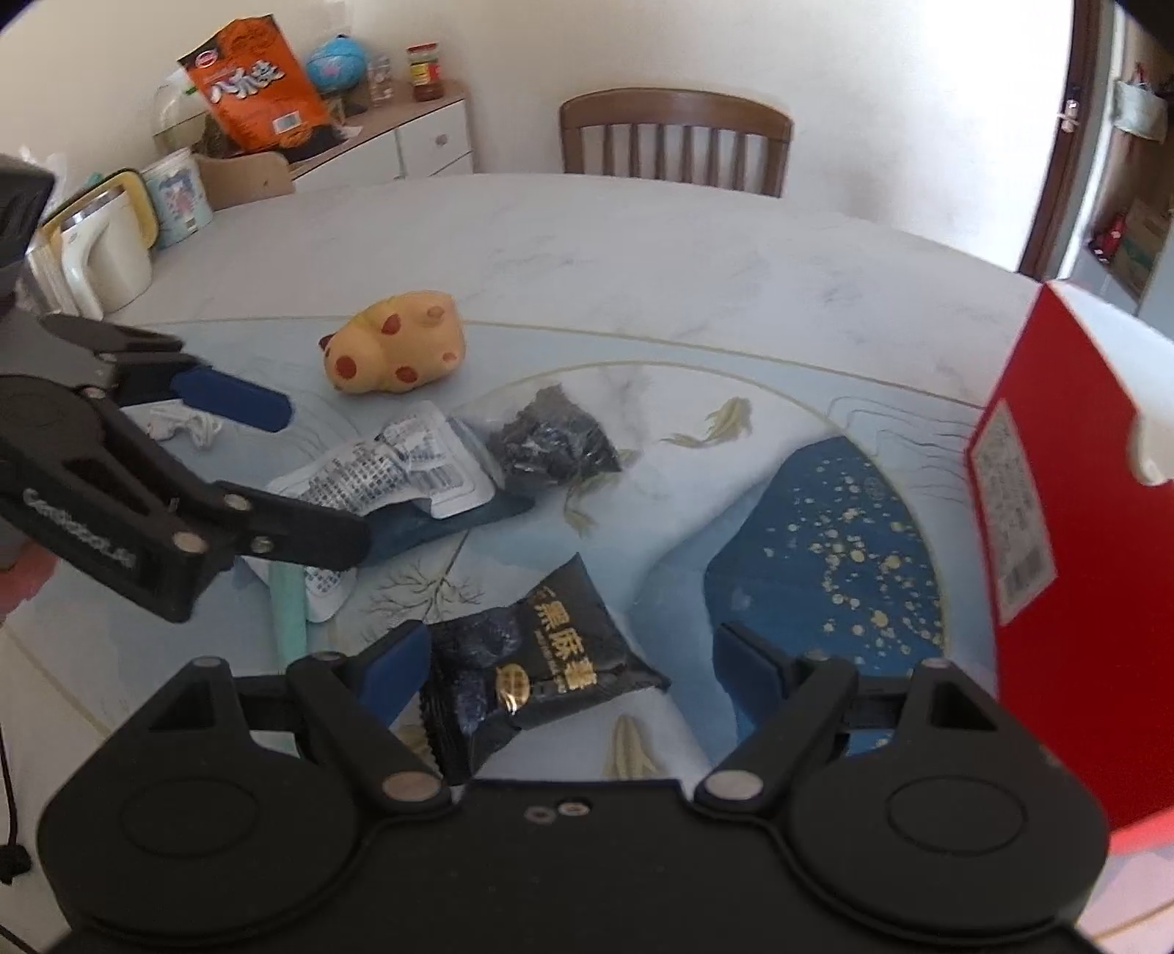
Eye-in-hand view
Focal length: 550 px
- Which is nearer to us in this shot, the orange bag or the black snack packet at (x=552, y=442)?
- The black snack packet
- The black snack packet at (x=552, y=442) less wide than 100 mm?
- Yes
- Measure the orange bag at (x=258, y=91) to the black snack packet at (x=552, y=442), straight line. (in millimeters)
- About 754 mm
